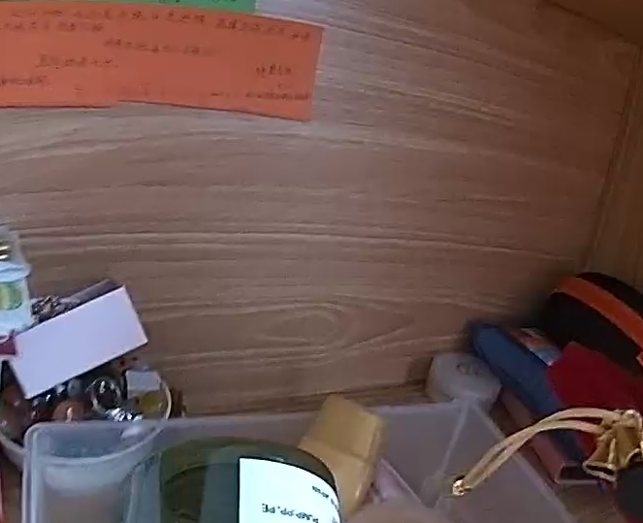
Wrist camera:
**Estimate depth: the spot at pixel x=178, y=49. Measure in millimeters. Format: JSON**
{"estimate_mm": 324}

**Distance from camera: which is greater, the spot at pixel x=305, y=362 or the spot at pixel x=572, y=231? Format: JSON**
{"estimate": "spot at pixel x=572, y=231"}

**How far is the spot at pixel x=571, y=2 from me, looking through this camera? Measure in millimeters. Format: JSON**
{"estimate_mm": 405}

